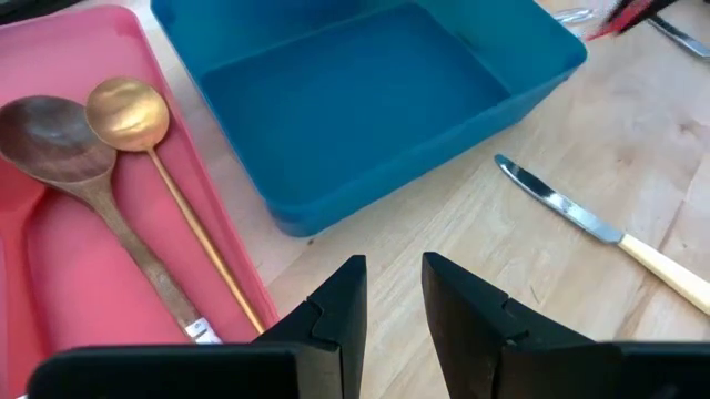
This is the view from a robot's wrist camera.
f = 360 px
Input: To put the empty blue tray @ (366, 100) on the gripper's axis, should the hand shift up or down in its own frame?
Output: up
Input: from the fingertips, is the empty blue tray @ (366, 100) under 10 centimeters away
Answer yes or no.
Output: no
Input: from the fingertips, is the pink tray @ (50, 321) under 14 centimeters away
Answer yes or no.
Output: no
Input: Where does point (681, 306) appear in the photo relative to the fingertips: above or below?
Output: below
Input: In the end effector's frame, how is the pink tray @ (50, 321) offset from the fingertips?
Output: 18.3 centimeters to the left, 7.6 centimeters down and 6.8 centimeters forward
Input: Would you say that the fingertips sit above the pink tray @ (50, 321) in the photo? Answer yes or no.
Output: yes
